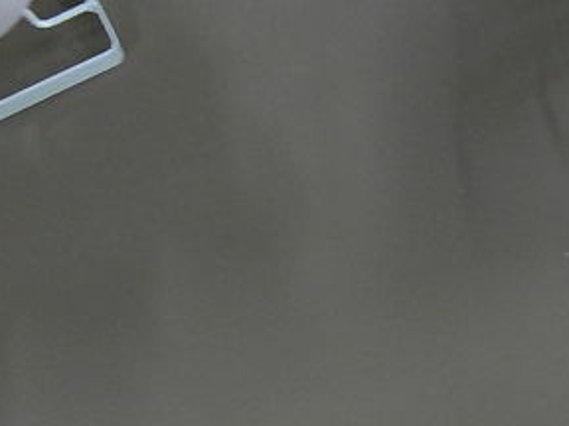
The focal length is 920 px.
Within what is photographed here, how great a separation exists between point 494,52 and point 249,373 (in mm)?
190

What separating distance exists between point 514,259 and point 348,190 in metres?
0.082

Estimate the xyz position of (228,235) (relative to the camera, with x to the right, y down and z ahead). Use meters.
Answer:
(-0.025, 0.010, 0.419)

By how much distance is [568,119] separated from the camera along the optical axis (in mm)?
425

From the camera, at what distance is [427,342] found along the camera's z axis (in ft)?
1.325

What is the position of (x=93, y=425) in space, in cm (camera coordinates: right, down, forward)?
(-7.9, 8.9, 40.3)

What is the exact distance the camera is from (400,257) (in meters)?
0.413

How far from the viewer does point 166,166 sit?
42.8 centimetres

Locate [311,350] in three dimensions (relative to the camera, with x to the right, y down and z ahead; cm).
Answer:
(1.2, 6.0, 40.6)

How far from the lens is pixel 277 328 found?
1.341 ft

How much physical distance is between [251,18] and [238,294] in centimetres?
13.2

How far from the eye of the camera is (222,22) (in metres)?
0.443

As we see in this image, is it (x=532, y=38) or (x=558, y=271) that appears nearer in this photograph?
(x=558, y=271)

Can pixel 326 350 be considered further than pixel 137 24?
No

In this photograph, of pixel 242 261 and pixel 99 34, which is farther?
pixel 99 34

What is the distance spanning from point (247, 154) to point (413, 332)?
11.1cm

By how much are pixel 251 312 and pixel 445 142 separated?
0.118m

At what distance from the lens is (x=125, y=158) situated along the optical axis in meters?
0.430

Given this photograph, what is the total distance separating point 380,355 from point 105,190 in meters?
0.143

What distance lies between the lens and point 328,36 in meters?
0.439

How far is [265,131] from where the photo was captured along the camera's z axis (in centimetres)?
43.0
